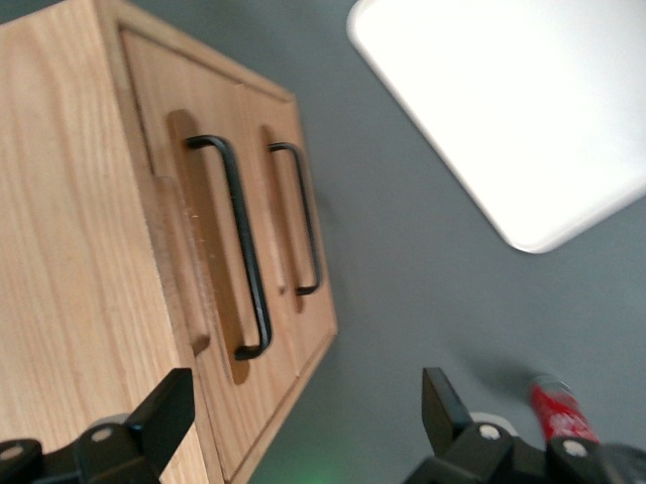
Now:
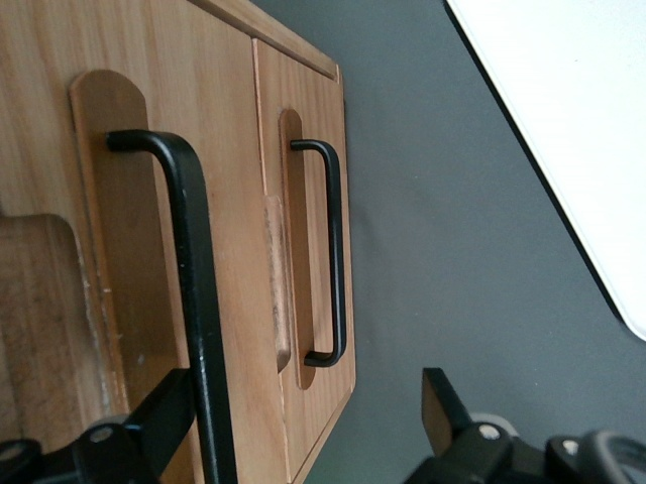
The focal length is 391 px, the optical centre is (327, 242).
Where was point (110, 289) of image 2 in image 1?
[197, 216]
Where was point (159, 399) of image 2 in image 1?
on the gripper
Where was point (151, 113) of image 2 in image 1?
[200, 129]
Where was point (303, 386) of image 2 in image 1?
[298, 311]
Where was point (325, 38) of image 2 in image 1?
[279, 75]
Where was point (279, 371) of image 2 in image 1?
[280, 296]
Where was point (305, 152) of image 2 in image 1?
[277, 153]
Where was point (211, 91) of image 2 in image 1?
[222, 116]
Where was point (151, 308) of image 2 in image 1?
[213, 230]
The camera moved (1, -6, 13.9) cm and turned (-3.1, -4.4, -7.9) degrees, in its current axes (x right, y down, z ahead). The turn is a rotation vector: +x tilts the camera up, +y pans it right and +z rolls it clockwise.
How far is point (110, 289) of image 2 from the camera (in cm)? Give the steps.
Same point in image 1: (197, 216)
Lens distortion: small
Corrected for the turn = (197, 216) rotated by (3.1, 4.4, 7.9) degrees = (235, 180)
Disparity in x = 235 − 110 = 125 px
Pixels from centre = 235 − 327 = -92 px
Depth = (focal length × move right − pixels from centre × move ahead) / disparity = (391 × 1 − (-92) × 13.9) / 125 = (391 − (-1278.8)) / 125 = 1669.8 / 125 = 13.4 cm
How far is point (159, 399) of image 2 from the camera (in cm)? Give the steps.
Same point in image 1: it moves with the camera, so can't triangulate
Depth ≈ 11.7 cm
